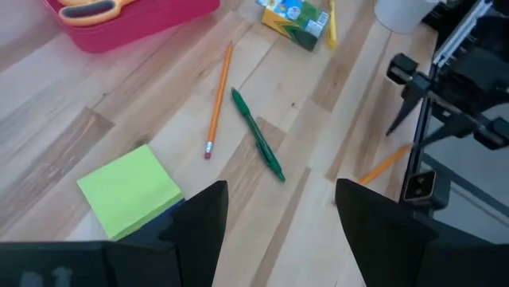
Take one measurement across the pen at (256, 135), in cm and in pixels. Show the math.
Real span: about 14.1 cm
Edge pixels: (231, 90), (282, 181)
Apparent span = sqrt((282 - 231)^2 + (181 - 90)^2) = 104 px
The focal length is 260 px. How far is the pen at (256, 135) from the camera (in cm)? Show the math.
Depth = focal length * real span / apparent span = 260 * 14.1 / 104 = 35.2 cm
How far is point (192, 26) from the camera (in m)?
0.388
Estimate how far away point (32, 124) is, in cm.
27.6
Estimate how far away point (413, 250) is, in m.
0.061
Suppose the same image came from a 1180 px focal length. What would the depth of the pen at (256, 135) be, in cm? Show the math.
Depth = focal length * real span / apparent span = 1180 * 14.1 / 104 = 160.0 cm
